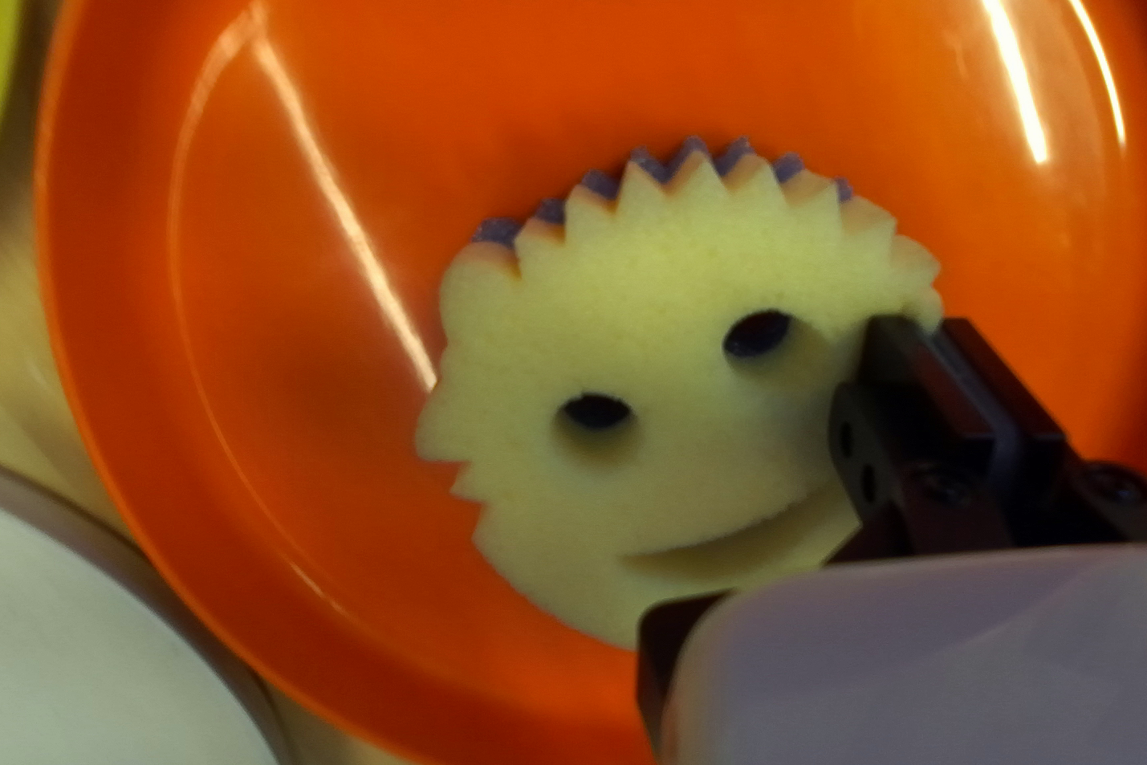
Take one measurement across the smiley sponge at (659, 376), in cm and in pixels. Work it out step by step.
Actual span ≈ 10.4 cm
Edges: (560, 620), (752, 150)
Span in pixels = √((752 − 560)² + (620 − 150)²) = 508 px
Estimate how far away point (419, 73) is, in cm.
17.6
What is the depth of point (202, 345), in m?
0.200
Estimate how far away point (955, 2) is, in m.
0.169
